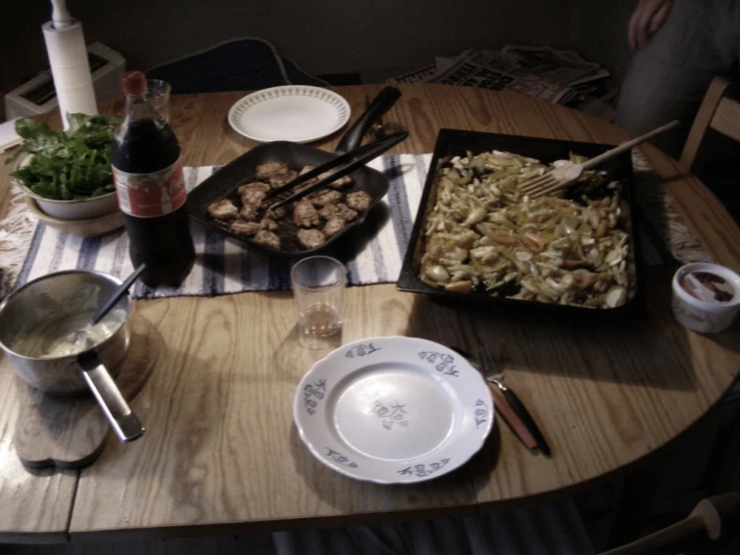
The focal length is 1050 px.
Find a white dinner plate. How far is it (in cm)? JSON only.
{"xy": [394, 411], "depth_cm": 132.3}
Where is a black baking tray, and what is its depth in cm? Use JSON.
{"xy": [545, 155], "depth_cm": 167.7}
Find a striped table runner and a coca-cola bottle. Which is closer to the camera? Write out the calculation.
Striped table runner: at (270, 271), depth ~ 152.1 cm
Coca-cola bottle: at (150, 189), depth ~ 137.3 cm
Comparison: 137.3 < 152.1
Closer: coca-cola bottle
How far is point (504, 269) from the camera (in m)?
1.48
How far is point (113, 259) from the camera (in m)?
1.53
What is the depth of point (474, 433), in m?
1.27
